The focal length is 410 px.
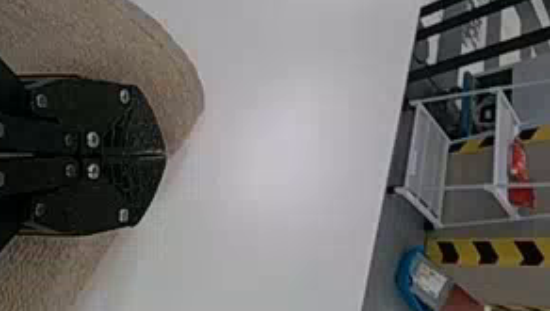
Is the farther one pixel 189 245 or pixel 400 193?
pixel 400 193

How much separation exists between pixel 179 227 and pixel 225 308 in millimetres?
66

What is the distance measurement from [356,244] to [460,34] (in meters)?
2.788

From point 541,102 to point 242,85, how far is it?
224.2 cm

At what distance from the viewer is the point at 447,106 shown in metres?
2.481

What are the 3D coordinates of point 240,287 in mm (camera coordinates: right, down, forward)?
(-24, 94, 294)

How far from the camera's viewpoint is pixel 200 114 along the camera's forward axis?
27.1 centimetres

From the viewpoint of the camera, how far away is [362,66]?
45.2 cm

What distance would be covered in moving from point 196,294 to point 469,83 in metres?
2.609

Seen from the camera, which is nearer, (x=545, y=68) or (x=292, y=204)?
(x=292, y=204)

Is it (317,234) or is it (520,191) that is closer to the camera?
(317,234)

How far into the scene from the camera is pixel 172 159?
0.891ft

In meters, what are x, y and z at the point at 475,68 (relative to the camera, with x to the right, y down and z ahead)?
(1.347, -0.582, 2.649)

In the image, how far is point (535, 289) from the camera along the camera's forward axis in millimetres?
1978

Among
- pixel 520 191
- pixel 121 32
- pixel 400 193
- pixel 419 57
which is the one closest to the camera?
pixel 121 32

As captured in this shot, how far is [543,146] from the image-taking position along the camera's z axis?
76.73 inches

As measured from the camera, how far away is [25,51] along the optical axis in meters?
0.197

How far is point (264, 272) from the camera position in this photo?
0.312m

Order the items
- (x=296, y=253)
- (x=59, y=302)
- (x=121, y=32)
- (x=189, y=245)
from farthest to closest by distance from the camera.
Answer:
(x=296, y=253), (x=189, y=245), (x=121, y=32), (x=59, y=302)

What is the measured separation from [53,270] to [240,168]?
0.142 m

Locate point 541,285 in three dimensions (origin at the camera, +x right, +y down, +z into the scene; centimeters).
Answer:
(131.6, 64.3, 192.6)

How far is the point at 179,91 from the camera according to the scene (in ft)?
0.836

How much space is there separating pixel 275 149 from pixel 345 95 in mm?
124
